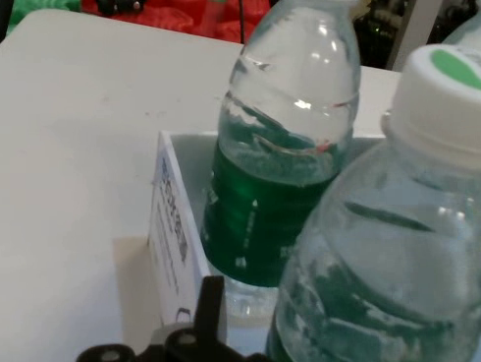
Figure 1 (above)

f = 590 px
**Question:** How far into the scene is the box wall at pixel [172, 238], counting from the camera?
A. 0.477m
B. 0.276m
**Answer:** B

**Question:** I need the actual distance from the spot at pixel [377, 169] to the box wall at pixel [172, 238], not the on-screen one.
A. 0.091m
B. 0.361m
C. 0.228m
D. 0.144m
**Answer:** D

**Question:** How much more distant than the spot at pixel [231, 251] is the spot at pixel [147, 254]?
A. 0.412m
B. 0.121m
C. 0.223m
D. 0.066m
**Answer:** D

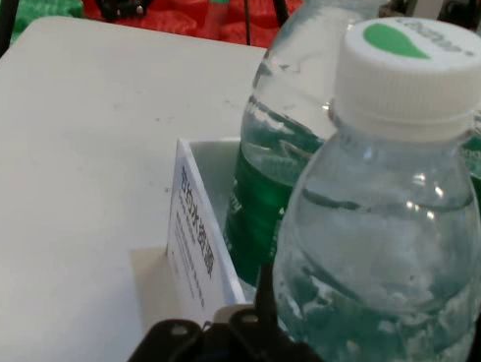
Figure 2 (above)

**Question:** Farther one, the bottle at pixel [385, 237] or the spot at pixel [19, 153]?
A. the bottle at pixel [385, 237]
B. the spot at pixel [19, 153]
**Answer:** B

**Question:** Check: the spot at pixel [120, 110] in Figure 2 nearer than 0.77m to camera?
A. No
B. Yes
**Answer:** B

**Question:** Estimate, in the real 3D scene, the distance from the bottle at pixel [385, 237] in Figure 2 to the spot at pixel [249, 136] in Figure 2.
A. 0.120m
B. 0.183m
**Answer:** A

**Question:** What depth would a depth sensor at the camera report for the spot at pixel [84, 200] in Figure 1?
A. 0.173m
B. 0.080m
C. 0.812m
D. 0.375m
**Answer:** D

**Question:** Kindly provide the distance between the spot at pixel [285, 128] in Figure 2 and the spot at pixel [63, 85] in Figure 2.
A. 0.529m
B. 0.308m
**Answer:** B

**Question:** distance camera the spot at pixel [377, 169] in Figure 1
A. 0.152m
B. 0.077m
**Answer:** A

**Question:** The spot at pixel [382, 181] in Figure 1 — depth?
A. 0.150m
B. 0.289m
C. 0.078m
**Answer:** A

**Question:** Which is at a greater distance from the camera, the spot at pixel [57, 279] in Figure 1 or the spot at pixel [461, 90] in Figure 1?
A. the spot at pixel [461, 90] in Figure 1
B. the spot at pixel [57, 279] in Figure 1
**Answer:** B

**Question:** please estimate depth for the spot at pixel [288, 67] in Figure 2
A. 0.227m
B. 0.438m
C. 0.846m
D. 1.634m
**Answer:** A

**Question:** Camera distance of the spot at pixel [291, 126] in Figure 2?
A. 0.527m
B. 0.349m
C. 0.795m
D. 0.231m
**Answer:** D

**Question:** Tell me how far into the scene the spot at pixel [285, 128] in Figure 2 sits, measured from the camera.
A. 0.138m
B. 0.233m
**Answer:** B

